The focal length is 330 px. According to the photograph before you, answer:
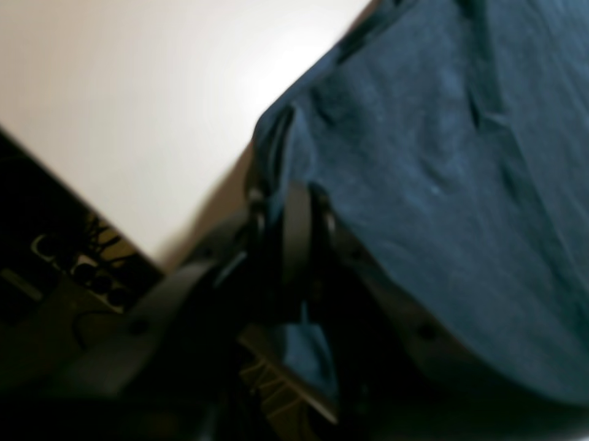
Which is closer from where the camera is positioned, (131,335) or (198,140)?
(131,335)

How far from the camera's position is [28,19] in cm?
9.8

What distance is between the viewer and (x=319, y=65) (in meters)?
0.139

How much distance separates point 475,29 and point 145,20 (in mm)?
162

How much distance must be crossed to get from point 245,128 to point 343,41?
6.2 centimetres

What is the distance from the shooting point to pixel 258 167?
12.6 cm

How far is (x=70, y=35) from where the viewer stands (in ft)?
0.337

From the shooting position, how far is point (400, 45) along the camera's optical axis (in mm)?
157

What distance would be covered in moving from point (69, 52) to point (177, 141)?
4.2 centimetres

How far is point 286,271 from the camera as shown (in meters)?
0.099

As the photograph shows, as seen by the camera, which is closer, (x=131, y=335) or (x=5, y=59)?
(x=131, y=335)

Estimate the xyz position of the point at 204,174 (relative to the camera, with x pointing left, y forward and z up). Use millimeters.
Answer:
(33, 119, 16)

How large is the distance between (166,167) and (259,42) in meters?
0.060

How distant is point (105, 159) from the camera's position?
10.6 cm

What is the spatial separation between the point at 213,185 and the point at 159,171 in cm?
1.9

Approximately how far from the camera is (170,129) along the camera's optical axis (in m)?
0.115

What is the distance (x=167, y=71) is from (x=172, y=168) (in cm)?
3.4

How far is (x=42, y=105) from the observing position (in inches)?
3.91

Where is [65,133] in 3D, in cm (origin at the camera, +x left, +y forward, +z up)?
(7.2, 10.2, 2.7)

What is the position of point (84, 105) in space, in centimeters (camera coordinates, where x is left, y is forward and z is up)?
(6.7, 10.4, 3.7)

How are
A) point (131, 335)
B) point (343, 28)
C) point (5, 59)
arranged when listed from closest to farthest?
point (131, 335) → point (5, 59) → point (343, 28)

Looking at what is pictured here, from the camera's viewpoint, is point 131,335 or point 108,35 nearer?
point 131,335

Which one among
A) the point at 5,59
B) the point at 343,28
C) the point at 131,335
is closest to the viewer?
the point at 131,335
